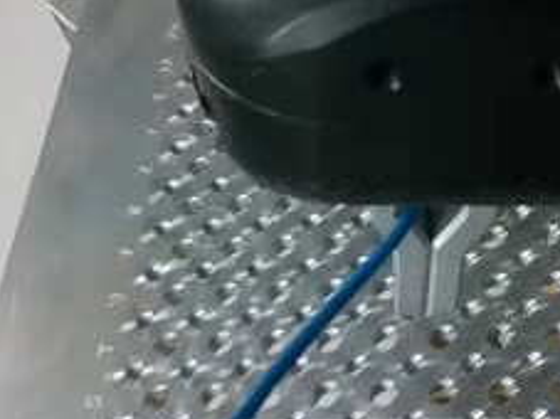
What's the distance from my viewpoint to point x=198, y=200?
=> Close to 12.3 inches.
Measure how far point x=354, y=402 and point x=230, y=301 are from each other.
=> Looks like 2.5 inches.
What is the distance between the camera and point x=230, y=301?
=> Depth: 11.2 inches.
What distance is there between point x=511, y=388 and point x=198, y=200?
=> They're about 5.7 inches apart.
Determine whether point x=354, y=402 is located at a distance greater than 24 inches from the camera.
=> No.
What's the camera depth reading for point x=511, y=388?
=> The depth is 9.5 inches.
